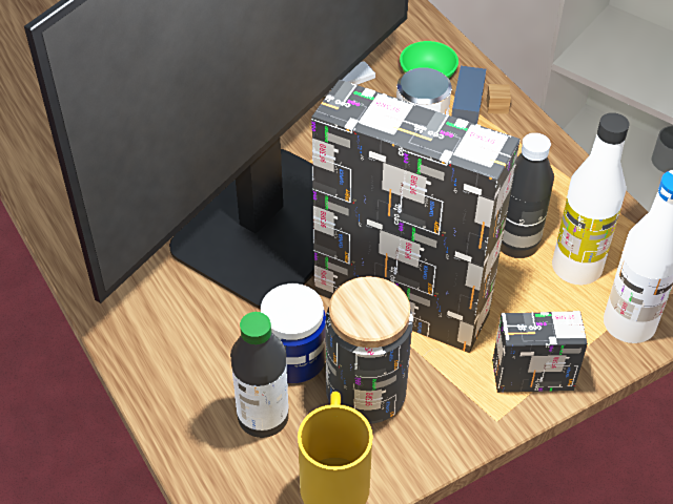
How far into the scene is the mug at pixel column 334, row 446, counting from the camera? 1.16 meters
Distance of the monitor at pixel column 195, row 127 from camera < 3 meters? Yes
What is the depth value of the cube at pixel column 498, row 99? 1.50 meters
From the camera's point of view, is the spot at column 384, row 164 more than 0.9 meters away? Yes
